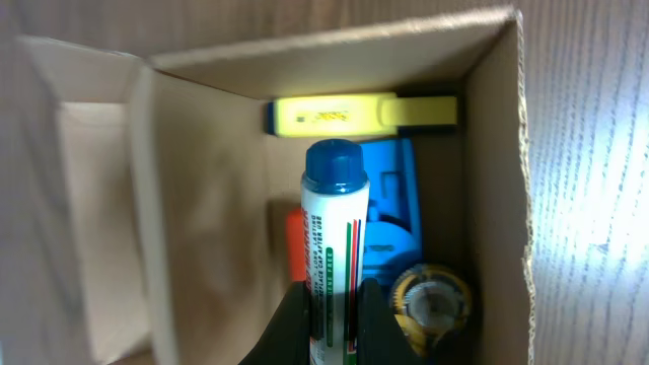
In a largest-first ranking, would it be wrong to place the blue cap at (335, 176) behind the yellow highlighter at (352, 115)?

no

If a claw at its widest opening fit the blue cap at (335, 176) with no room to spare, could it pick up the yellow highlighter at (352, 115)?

no

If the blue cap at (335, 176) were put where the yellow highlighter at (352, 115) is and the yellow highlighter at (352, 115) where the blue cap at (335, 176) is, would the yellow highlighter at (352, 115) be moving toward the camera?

yes

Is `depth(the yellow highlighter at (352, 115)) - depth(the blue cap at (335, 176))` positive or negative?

positive

